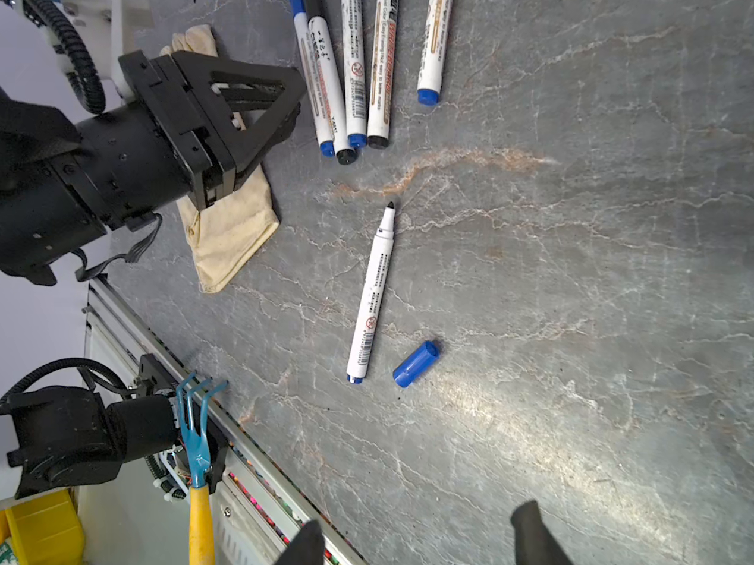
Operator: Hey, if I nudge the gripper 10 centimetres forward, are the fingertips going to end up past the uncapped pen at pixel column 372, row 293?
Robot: no
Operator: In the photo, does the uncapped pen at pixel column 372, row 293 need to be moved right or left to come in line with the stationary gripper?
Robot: right
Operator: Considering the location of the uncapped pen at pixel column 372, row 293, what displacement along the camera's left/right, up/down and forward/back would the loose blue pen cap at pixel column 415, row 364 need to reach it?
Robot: left: 3.0 centimetres / up: 4.4 centimetres / forward: 1.8 centimetres
